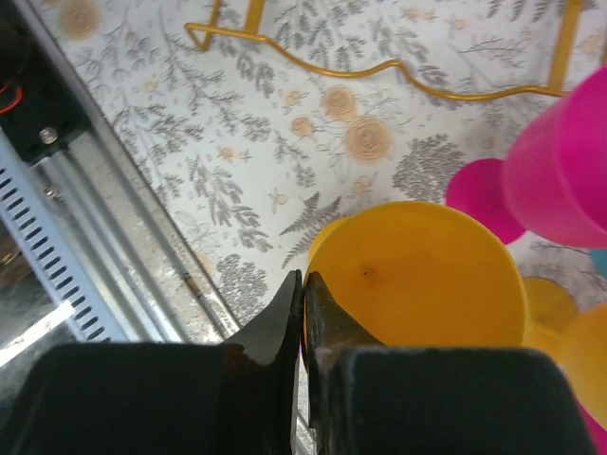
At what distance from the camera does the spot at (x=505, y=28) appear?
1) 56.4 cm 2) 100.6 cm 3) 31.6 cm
3
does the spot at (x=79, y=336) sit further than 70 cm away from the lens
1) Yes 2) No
2
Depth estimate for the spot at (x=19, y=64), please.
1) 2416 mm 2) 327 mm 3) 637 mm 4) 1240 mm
2
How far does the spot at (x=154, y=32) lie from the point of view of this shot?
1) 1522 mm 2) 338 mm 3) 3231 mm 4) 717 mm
2
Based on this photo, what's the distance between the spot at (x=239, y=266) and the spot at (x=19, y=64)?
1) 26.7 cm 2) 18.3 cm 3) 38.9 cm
1
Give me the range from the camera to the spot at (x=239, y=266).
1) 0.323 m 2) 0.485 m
1
